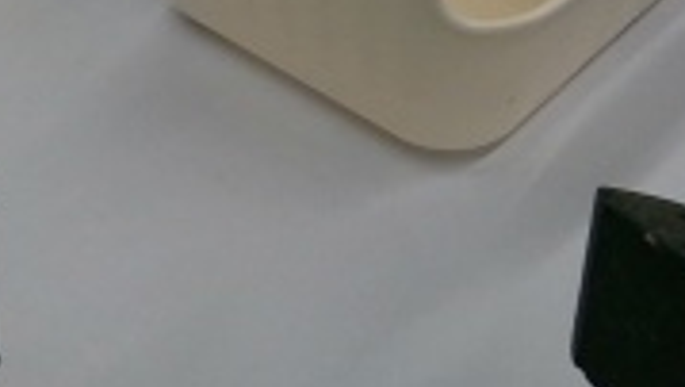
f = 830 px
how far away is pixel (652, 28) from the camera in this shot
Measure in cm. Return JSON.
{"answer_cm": 28.1}
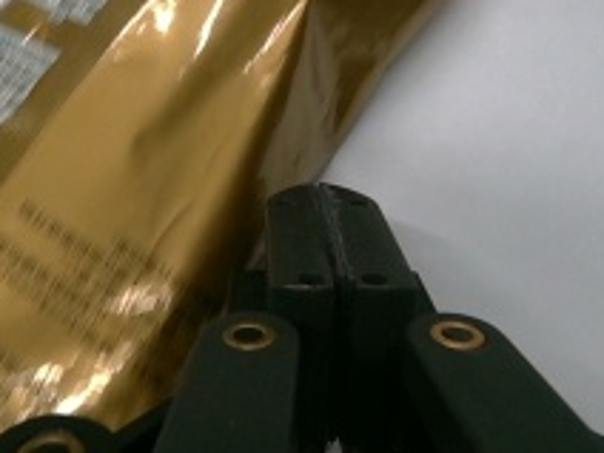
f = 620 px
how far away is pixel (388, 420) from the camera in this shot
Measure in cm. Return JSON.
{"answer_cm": 8.2}
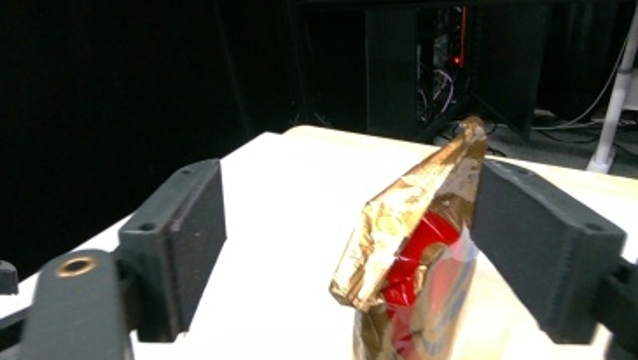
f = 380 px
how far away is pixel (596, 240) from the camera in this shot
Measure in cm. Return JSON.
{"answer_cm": 6.8}
